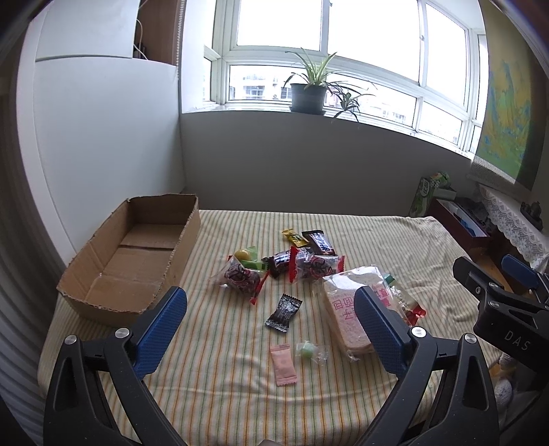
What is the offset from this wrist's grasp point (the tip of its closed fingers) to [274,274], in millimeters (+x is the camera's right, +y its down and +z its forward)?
(6, 34, 174)

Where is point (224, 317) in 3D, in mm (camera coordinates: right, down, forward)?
(-57, 112, 241)

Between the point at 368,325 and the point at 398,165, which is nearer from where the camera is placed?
the point at 368,325

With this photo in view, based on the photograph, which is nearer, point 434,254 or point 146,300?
point 146,300

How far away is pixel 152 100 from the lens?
0.472 meters

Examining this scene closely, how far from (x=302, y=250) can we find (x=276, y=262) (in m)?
0.057

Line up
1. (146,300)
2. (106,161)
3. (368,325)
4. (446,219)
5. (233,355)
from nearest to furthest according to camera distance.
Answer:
(368,325) → (233,355) → (146,300) → (106,161) → (446,219)

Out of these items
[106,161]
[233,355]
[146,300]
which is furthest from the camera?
[106,161]

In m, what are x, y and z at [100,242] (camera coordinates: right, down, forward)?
(-0.289, 0.025, 0.271)

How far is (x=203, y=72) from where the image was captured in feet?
2.662

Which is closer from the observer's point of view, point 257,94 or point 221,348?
point 221,348

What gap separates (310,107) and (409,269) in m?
0.662

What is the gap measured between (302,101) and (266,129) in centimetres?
18.0

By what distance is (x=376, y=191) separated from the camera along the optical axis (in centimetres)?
87.7

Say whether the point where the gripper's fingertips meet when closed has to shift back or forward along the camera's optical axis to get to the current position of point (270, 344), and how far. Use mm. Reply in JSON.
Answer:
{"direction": "forward", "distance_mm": 85}

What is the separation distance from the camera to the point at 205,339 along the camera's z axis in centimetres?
21.3

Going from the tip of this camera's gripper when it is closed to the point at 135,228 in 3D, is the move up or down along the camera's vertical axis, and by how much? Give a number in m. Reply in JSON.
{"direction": "up", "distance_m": 0.033}

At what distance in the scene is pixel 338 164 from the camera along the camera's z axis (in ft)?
2.663

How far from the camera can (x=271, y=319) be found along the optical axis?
0.239 metres

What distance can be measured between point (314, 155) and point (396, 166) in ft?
1.289

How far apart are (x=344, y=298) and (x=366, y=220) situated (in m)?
0.276

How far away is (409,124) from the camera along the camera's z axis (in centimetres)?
135.0

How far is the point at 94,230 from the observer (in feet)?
1.054

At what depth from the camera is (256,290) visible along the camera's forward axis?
0.266 metres

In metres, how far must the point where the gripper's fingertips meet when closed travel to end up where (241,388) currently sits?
0.138

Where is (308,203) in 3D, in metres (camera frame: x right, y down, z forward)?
(0.167, -0.105, 0.910)

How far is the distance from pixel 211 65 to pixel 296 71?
1.975 feet
